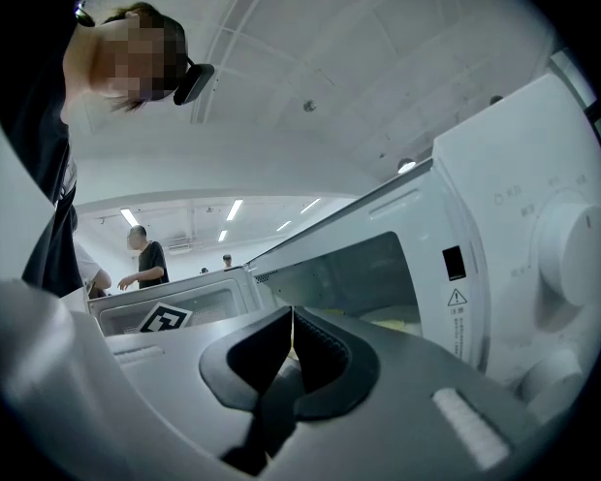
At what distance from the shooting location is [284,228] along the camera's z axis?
6.675 meters

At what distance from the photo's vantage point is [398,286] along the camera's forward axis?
313mm

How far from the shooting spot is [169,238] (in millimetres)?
4527

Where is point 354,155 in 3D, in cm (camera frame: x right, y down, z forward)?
(158.7, -246.0, 378.8)

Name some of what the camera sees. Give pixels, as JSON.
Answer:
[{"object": "large round knob", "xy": [570, 247]}, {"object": "white microwave", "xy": [492, 184]}]

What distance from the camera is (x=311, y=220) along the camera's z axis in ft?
20.763

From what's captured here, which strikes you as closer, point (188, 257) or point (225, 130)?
point (225, 130)

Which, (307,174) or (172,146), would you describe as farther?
(307,174)

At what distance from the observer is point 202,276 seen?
24.9cm

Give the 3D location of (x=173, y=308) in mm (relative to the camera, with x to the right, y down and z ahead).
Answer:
(-186, 102, 162)

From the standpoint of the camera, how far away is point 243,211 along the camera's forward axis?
182.55 inches

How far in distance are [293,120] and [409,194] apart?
3293 millimetres

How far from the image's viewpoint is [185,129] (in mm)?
1497

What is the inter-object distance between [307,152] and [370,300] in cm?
330.8

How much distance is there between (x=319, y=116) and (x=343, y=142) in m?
1.071

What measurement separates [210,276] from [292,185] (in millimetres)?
2491

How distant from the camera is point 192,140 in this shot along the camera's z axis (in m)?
1.556

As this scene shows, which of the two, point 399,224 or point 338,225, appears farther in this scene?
point 338,225
